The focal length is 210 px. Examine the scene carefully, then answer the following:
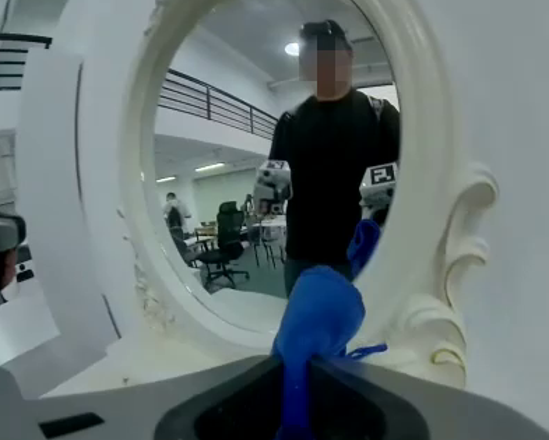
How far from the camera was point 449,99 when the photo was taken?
0.134 metres

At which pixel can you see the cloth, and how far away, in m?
[313, 320], 0.099 m

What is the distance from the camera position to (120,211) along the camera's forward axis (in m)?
0.424

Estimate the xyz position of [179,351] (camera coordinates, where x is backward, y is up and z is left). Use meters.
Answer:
(-0.408, -0.291, 0.225)

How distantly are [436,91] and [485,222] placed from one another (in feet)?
0.394

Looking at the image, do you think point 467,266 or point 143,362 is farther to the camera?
point 143,362

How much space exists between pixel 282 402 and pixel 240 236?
375.2cm

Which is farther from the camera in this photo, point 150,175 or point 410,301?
point 150,175

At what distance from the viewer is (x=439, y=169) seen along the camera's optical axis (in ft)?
0.484

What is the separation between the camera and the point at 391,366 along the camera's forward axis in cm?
18.6

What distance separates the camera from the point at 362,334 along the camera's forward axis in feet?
0.663

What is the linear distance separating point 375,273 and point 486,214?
4.80 inches

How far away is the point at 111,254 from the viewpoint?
2.108 ft

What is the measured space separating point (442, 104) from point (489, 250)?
134 millimetres

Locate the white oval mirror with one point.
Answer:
(425, 183)

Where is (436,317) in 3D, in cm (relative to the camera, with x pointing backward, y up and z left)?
(-15.8, -9.2, -15.9)

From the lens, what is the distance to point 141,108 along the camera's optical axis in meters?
0.380

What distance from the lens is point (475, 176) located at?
0.130 m

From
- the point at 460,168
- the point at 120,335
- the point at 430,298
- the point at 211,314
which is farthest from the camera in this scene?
the point at 120,335
